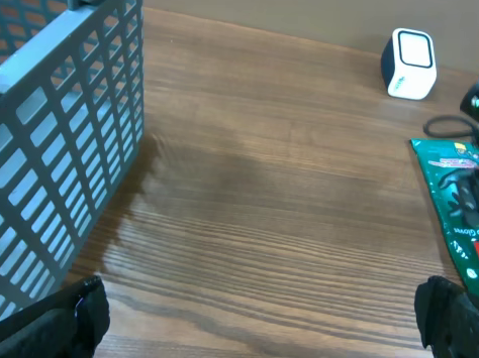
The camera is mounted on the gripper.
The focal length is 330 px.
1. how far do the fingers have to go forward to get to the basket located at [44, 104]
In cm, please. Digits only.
15.3
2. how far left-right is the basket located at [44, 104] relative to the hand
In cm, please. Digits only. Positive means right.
-15.3
